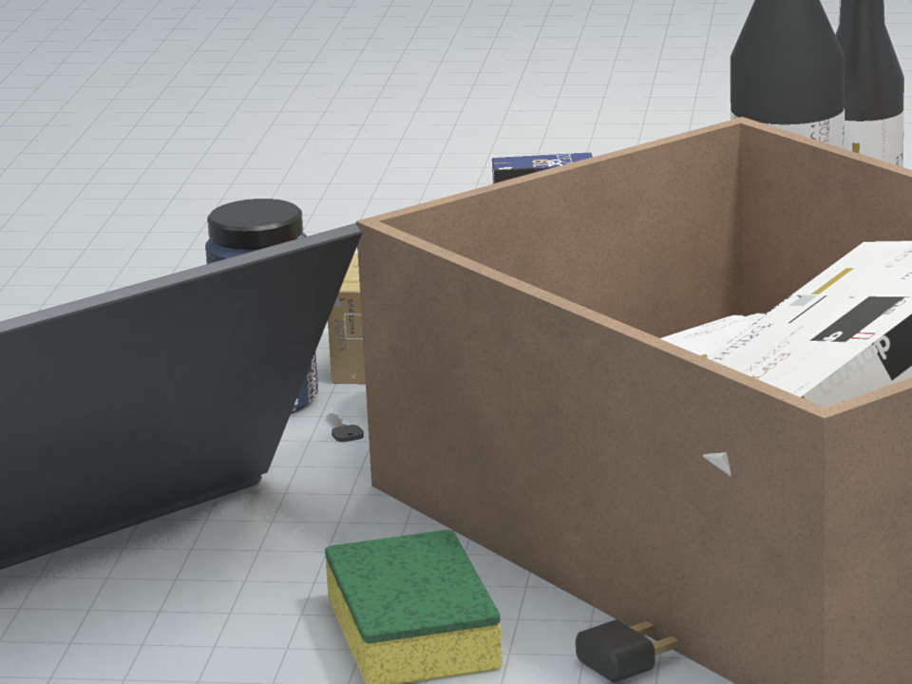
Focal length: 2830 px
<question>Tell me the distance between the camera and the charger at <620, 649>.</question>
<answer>Approximately 147 cm.</answer>
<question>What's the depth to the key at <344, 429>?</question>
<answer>Looks like 179 cm.</answer>
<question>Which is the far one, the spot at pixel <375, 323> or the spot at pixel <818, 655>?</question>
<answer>Farther: the spot at pixel <375, 323></answer>
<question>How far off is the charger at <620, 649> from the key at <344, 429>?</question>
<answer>I'd say 38 cm.</answer>
